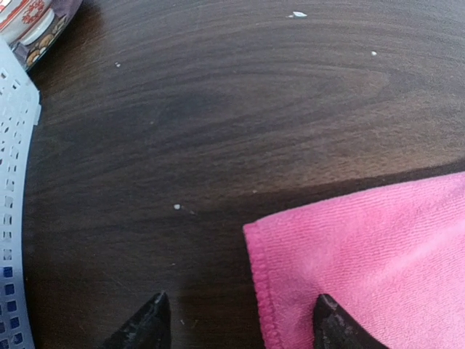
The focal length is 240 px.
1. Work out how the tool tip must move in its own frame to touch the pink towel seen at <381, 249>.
61 millimeters right; 23 millimeters up; 8 millimeters forward
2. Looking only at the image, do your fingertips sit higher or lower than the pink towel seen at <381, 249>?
lower
